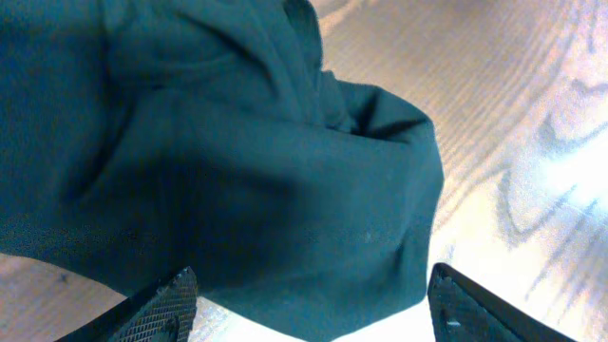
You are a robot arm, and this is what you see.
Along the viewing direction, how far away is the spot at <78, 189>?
14.5 cm
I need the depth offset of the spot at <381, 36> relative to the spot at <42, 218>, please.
12.0 cm
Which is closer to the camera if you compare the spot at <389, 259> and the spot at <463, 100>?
The spot at <389, 259>
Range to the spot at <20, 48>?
15.9 cm
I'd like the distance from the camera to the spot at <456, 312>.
7.4 cm
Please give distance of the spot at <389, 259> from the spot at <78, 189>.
17.7 cm
